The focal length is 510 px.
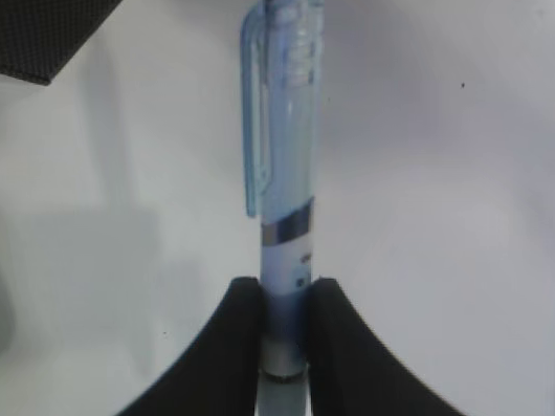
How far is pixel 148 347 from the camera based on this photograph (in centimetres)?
23.9

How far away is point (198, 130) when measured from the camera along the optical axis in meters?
0.228

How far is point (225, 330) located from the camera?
0.094 metres

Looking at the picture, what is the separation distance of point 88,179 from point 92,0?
0.076 m

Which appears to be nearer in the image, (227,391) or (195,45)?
(227,391)

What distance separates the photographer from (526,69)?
0.744 feet

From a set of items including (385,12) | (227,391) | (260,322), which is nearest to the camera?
(227,391)

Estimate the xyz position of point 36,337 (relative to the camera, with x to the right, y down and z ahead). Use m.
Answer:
(-0.109, 0.058, 0.238)

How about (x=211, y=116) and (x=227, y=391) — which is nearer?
(x=227, y=391)

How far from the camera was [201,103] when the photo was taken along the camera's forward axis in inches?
8.92

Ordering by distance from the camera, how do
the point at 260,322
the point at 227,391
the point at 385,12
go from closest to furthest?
1. the point at 227,391
2. the point at 260,322
3. the point at 385,12

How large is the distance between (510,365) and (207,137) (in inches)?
6.79

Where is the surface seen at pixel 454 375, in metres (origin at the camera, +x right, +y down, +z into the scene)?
(0.081, 0.076, 0.242)

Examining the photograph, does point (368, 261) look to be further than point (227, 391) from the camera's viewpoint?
Yes

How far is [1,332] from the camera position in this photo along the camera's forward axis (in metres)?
0.237

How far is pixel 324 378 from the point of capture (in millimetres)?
96

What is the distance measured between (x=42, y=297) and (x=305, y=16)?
196 millimetres

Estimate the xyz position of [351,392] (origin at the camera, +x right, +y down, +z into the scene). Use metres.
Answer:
(0.011, 0.026, 0.076)

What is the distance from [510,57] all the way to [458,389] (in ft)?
0.497

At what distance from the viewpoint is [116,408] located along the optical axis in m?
0.242

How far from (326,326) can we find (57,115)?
0.179 m

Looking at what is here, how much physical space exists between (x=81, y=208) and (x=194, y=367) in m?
0.168

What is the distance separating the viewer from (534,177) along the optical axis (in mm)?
232
